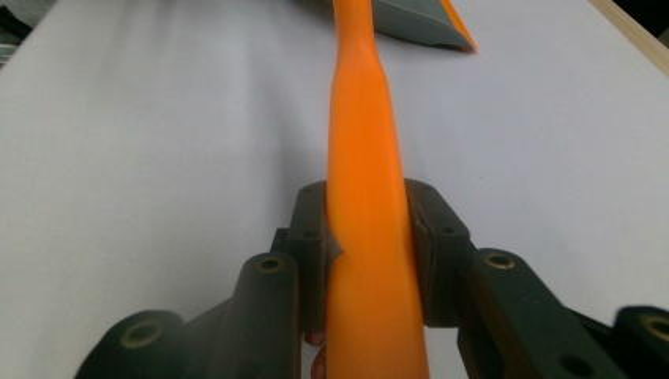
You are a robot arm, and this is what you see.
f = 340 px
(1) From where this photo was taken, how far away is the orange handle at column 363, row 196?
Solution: 8.9 cm
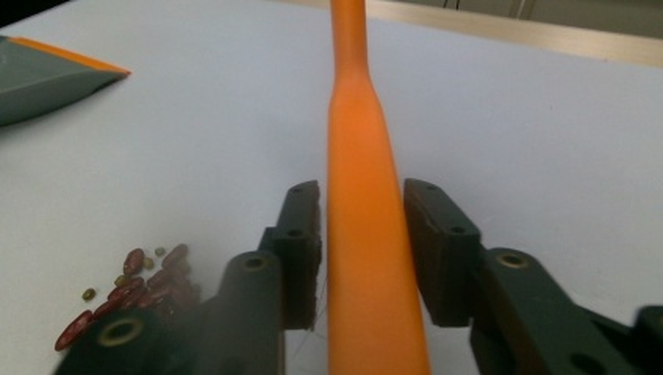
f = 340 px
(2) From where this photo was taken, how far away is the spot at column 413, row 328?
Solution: 6.8 cm
